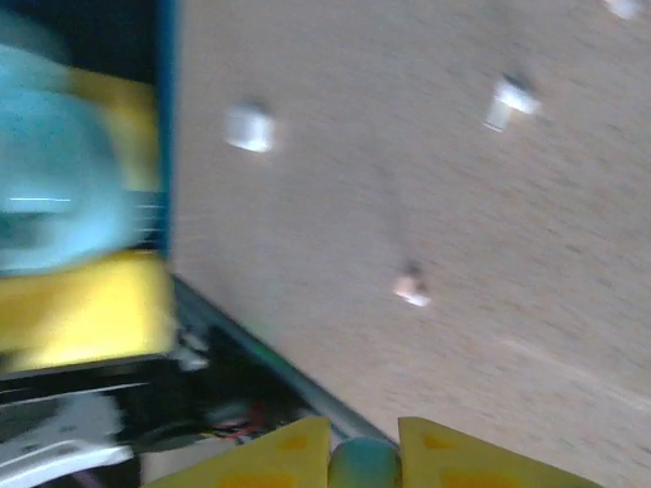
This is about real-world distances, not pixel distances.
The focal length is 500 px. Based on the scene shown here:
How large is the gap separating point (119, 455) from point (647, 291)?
444 mm

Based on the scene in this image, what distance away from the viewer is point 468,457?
7.0cm

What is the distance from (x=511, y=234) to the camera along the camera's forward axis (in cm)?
29.5

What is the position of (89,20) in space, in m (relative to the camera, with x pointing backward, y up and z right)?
(-0.661, 0.287, -0.303)

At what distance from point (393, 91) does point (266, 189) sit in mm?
193

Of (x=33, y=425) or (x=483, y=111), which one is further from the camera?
(x=33, y=425)

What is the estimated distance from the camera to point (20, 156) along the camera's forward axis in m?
0.112

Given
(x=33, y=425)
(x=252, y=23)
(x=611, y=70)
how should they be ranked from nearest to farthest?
(x=611, y=70) → (x=33, y=425) → (x=252, y=23)

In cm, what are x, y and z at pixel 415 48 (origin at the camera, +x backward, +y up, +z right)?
(-34.5, 13.6, 6.3)

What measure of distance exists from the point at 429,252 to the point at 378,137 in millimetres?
99

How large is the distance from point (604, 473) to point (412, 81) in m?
0.274

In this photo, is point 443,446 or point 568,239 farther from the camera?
point 568,239

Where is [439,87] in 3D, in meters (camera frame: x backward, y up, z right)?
(-0.331, 0.105, 0.077)

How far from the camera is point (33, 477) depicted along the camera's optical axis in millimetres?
422

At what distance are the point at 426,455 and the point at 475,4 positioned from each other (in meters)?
0.305

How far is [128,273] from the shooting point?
125 millimetres

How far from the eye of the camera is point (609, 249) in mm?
250

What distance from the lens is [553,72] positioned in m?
0.268

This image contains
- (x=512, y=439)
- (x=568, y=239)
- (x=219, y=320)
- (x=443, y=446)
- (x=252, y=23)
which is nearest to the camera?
(x=443, y=446)

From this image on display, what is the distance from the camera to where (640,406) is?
9.53 inches

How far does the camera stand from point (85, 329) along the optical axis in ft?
0.414

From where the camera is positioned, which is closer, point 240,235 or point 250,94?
point 250,94

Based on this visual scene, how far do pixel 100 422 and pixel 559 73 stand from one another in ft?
1.490
